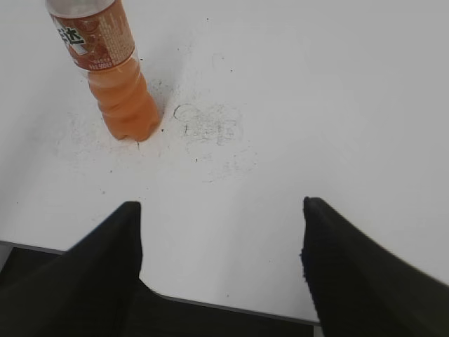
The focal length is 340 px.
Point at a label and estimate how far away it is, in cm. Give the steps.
Location: (99, 41)
Opposite edges: (66, 45), (128, 27)
Size in the image = √((128 - 66)² + (45 - 27)²) = 65 px
True size ≈ 5.4 cm
Distance from the camera = focal length × true size / size in the image = 340 × 5.4 / 65 = 28.2 cm
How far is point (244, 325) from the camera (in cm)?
29.2
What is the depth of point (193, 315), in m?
0.30
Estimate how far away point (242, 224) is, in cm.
34.1
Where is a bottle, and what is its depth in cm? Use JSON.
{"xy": [92, 27], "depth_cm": 26.8}
